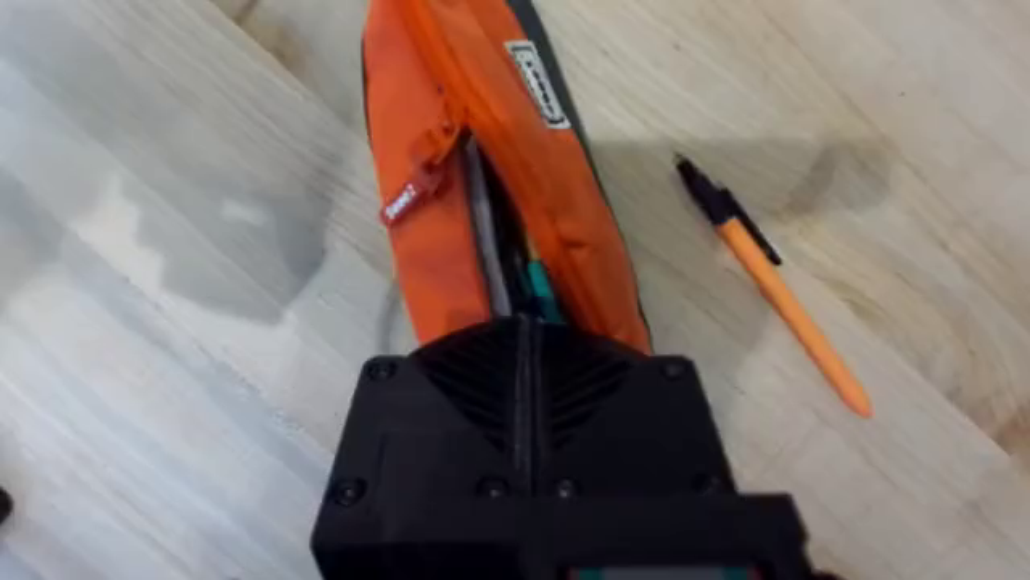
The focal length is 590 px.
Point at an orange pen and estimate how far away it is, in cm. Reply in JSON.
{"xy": [781, 290], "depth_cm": 26.8}
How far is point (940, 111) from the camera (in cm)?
25.5
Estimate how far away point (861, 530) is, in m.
0.287
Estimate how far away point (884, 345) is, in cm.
27.2
